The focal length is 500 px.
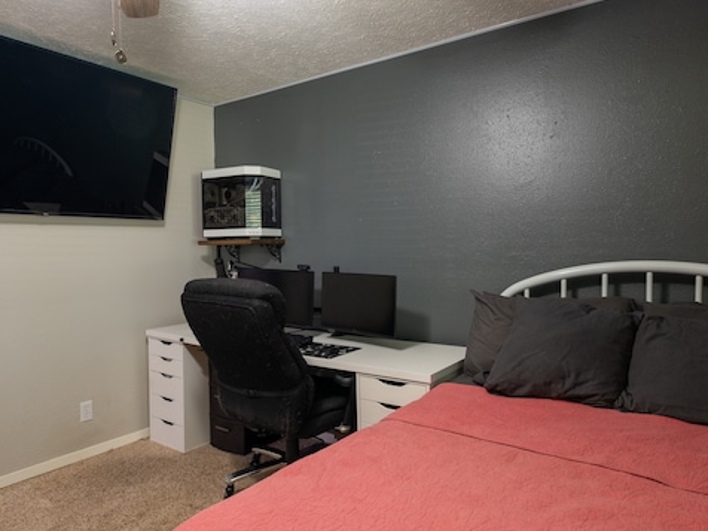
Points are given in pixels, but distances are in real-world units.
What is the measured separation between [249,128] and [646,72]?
2383 mm

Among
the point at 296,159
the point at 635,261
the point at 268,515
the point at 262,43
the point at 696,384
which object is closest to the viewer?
the point at 268,515

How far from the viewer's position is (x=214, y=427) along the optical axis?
2988 millimetres

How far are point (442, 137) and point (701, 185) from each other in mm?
1161

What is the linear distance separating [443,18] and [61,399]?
113 inches

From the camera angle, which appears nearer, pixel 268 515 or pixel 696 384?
pixel 268 515

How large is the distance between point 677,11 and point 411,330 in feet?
6.14

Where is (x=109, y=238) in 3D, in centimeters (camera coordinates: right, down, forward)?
(-151, -17, 303)

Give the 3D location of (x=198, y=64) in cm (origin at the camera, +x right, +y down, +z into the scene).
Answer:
(-89, -114, 282)

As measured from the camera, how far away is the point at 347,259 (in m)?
3.07

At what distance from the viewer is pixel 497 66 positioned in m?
2.49

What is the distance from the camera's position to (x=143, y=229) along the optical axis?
3.23 m

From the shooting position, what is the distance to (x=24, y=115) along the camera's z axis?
8.21 feet

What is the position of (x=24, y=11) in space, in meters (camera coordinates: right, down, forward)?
(-1.46, -1.12, 2.16)

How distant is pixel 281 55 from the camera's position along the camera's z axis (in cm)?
274

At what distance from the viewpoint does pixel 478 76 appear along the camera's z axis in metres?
2.55

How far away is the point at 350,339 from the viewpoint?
112 inches

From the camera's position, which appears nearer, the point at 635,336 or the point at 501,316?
the point at 635,336

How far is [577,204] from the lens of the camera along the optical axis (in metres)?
2.31

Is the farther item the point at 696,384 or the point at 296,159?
the point at 296,159

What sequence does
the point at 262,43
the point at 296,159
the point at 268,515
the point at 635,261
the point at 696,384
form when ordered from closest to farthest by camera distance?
1. the point at 268,515
2. the point at 696,384
3. the point at 635,261
4. the point at 262,43
5. the point at 296,159

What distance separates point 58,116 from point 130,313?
4.02 feet

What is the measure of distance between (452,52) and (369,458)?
211 centimetres
